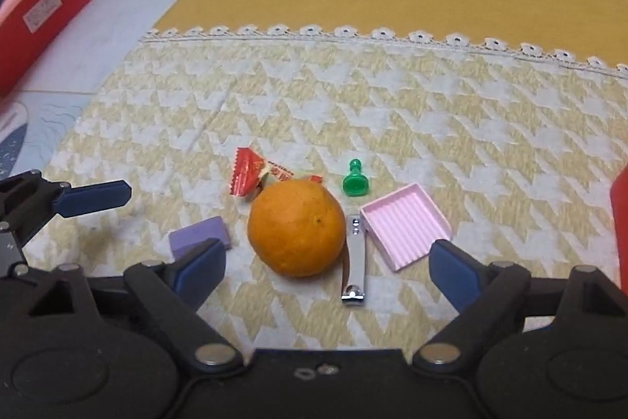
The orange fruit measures 51mm across.
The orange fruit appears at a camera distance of 183mm.
